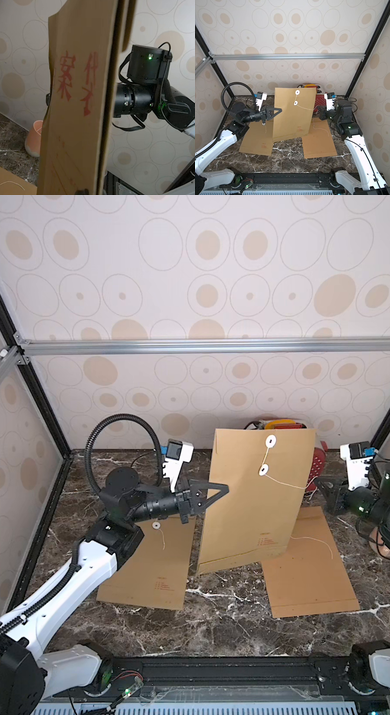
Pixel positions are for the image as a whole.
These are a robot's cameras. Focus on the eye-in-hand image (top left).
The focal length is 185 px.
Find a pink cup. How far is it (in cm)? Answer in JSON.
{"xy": [34, 138], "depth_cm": 62.3}
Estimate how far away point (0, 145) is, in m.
0.61
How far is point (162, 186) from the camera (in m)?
0.81
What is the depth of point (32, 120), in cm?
81.2
